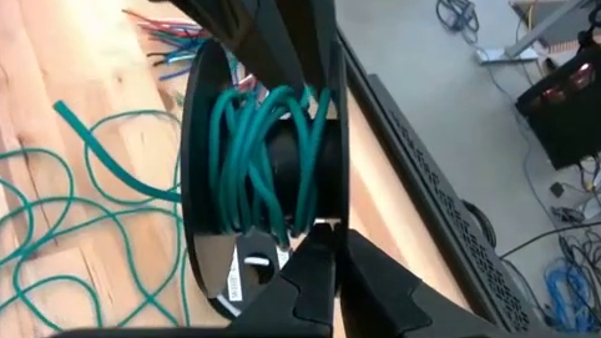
Prompt: Give the 3D distance separating the spot at pixel (215, 64) and the spot at pixel (404, 16). [inches] Return JSON.
Response: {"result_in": 89.9}

Prompt: If I'm looking through this camera, how far away is the spot at pixel (359, 130) (inches)? Return JSON.
Response: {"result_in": 18.4}

Prompt: Find the depth of the spot at pixel (217, 24). [inches] Return JSON.
Response: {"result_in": 6.4}

